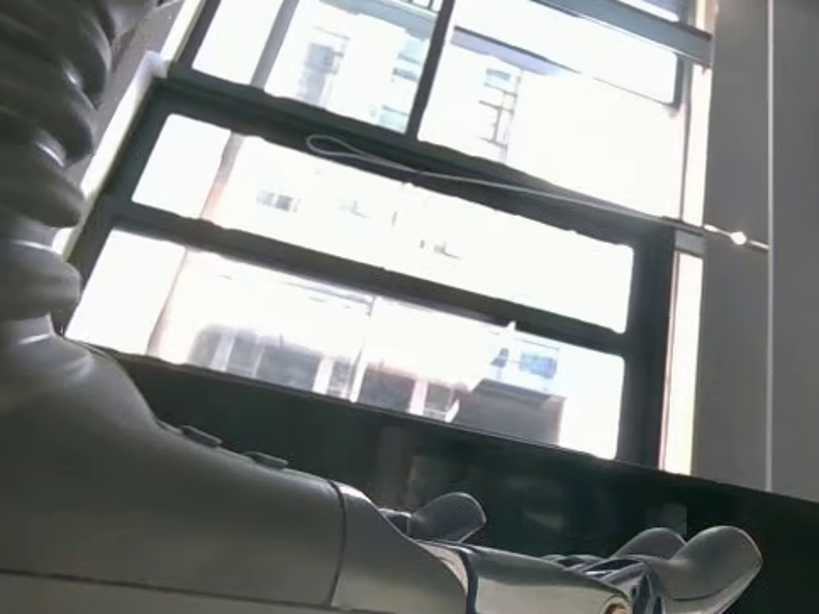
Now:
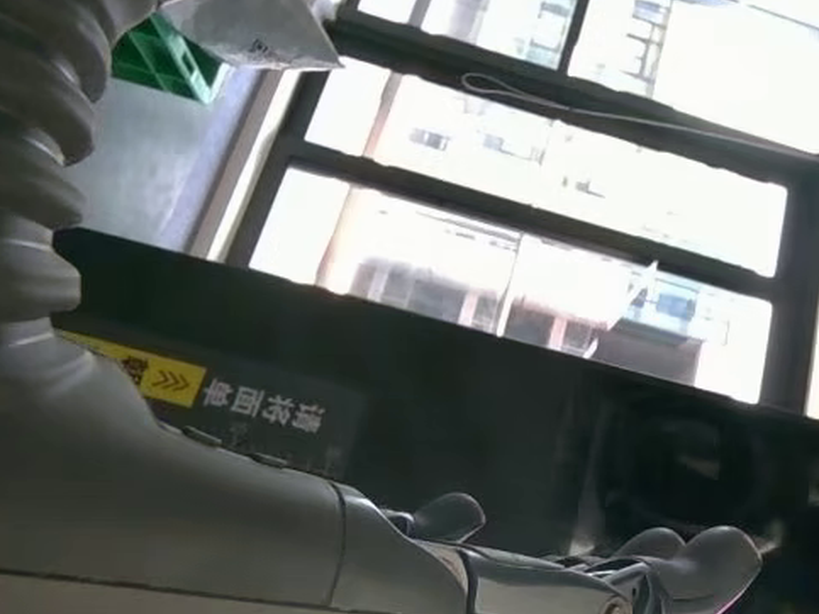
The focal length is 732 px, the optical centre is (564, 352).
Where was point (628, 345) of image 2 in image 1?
[489, 405]
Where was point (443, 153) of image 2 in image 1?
[292, 215]
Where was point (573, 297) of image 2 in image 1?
[433, 360]
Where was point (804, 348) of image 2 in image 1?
[657, 400]
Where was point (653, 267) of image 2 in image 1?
[511, 327]
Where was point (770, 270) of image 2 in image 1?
[621, 327]
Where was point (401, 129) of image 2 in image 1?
[244, 191]
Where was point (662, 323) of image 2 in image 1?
[523, 382]
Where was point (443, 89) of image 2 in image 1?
[288, 150]
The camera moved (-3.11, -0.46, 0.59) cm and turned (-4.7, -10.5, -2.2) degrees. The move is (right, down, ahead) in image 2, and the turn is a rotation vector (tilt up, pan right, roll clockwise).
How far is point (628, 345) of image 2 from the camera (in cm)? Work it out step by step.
In image 1: (489, 405)
Lens distortion: small
With the camera's turn undone = (489, 405) rotated by (4.7, 10.5, 2.2) degrees = (623, 344)
Shift in x = 623 − 628 = -5 px, too small to triangulate
Depth by eye ≈ 298.8 cm
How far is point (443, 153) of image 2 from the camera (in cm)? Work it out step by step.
In image 1: (292, 215)
Lens distortion: small
With the camera's turn undone = (292, 215) rotated by (4.7, 10.5, 2.2) degrees = (439, 152)
Shift in x = 439 − 443 = -4 px, too small to triangulate
Depth by eye ≈ 303.0 cm
